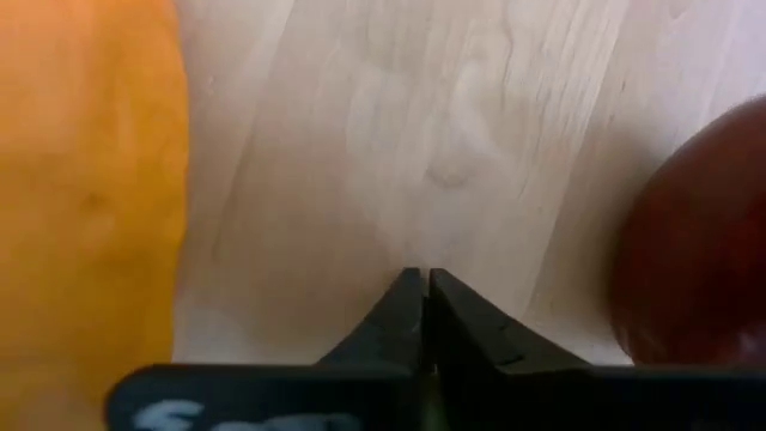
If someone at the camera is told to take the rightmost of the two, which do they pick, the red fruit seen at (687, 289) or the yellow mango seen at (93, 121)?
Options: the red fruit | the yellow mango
the red fruit
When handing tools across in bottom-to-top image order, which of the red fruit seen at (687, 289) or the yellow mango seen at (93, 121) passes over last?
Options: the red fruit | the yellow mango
the yellow mango
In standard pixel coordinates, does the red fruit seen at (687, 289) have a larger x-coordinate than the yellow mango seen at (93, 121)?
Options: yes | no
yes
